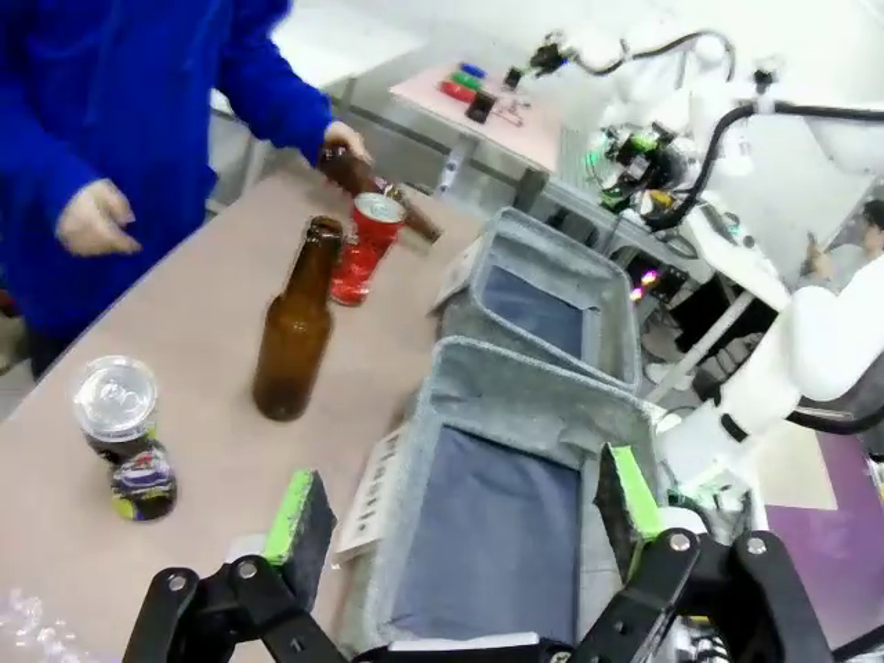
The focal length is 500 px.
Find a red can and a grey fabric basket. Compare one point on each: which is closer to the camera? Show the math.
Red can: at (379, 217), depth ≈ 49.1 cm
Grey fabric basket: at (520, 247), depth ≈ 73.9 cm
Compare the depths: 49.1 < 73.9
Answer: red can
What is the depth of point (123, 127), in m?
0.437
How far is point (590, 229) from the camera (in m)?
2.139
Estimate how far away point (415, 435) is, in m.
0.363
